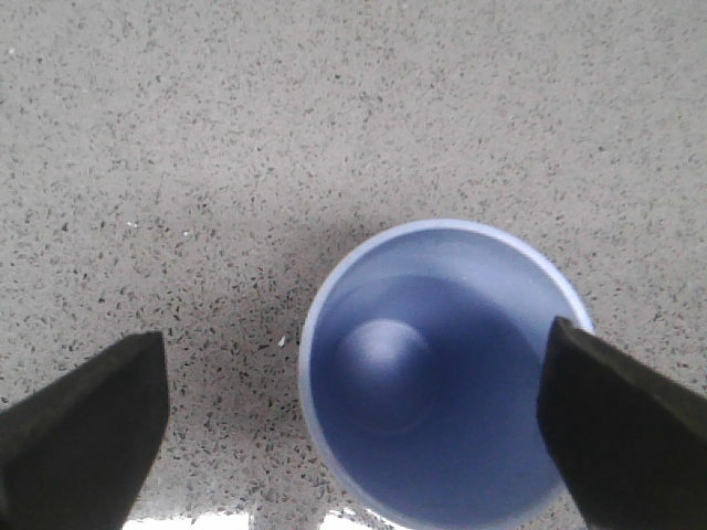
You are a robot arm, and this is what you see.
**Question:** Where along the depth axis is the point at (411, 306), counting from the camera?
a. 7 centimetres b. 13 centimetres c. 4 centimetres d. 22 centimetres
**Answer:** d

**Question:** Where along the depth axis is the point at (322, 75), counting from the camera?
a. 88 centimetres b. 28 centimetres c. 49 centimetres d. 15 centimetres
**Answer:** b

**Question:** Where along the depth axis is the point at (605, 191), counting from the camera?
a. 146 centimetres b. 84 centimetres c. 28 centimetres d. 48 centimetres
**Answer:** c

**Question:** Where along the depth axis is the point at (487, 182), counting from the camera?
a. 27 centimetres b. 18 centimetres c. 11 centimetres
**Answer:** a

**Question:** Where along the depth axis is the point at (299, 25), counting from the camera?
a. 15 centimetres b. 95 centimetres c. 28 centimetres d. 52 centimetres
**Answer:** c

